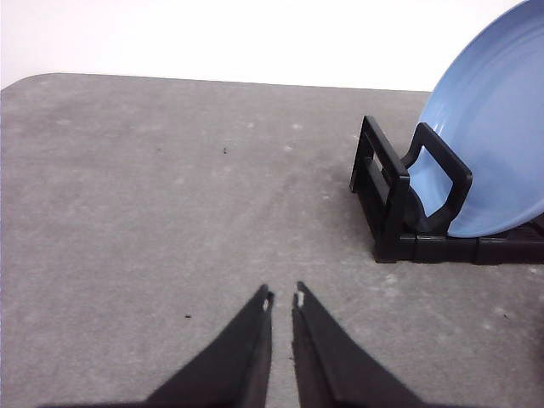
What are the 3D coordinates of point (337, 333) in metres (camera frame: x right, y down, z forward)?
(0.013, 0.031, 0.093)

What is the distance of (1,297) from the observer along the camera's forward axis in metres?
0.257

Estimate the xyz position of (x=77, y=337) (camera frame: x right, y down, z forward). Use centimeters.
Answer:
(-12.4, 8.1, 23.4)

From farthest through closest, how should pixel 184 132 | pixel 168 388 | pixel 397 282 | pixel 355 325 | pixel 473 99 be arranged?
pixel 184 132
pixel 473 99
pixel 397 282
pixel 355 325
pixel 168 388

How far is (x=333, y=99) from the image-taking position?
65.6 cm

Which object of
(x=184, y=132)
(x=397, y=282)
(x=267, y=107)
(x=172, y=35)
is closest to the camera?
(x=397, y=282)

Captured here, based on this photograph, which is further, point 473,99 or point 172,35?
point 172,35

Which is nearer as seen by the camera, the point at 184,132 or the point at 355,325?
the point at 355,325

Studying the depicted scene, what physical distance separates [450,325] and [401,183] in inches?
3.99

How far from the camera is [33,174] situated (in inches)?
15.31

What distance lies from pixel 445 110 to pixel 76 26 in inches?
23.76

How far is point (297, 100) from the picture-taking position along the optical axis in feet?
2.096

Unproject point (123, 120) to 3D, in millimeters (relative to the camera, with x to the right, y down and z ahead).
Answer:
(-214, -112, 521)

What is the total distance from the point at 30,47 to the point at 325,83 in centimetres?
51.6

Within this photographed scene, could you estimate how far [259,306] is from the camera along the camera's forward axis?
0.107m

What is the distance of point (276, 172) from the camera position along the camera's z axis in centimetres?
42.6

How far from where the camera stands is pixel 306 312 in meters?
0.103

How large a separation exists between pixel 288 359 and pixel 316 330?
0.150 meters

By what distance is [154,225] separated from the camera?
332 mm

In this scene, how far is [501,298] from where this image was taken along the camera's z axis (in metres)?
0.286

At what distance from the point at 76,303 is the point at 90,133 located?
11.29 inches

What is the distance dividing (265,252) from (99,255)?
0.127 meters

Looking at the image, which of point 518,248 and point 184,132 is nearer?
point 518,248
